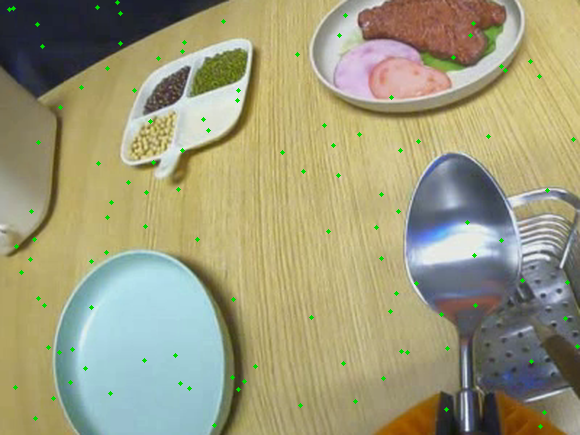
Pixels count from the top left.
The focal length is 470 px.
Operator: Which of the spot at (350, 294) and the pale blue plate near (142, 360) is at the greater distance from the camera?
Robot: the pale blue plate near (142, 360)
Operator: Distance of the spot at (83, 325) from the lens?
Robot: 42.5 cm
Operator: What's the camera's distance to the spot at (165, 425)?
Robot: 34.9 cm
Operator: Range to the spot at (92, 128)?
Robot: 61.9 cm
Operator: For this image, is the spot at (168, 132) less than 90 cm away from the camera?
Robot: yes
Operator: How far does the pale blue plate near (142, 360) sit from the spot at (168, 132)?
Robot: 26.2 cm
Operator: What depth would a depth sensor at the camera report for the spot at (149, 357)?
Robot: 38.5 cm
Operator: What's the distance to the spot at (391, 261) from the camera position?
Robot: 33.3 cm
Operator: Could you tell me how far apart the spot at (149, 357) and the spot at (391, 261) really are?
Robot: 23.1 cm
